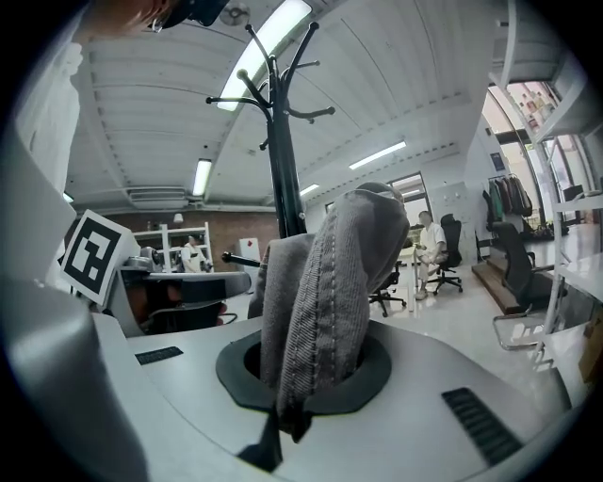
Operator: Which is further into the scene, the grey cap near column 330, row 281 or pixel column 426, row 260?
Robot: pixel column 426, row 260
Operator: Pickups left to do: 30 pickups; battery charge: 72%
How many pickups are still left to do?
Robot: 30 pickups
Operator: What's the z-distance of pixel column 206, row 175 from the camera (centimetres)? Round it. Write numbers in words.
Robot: two hundred eight centimetres
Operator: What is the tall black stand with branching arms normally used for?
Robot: It is normally used for hanging up coats, hats and similar items.
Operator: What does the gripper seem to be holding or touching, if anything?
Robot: Some grey stitched fabric
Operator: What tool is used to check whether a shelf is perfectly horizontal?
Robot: A spirit level
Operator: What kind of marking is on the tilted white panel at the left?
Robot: It has a blocky black-and-white square pattern, like a machine-readable marker.
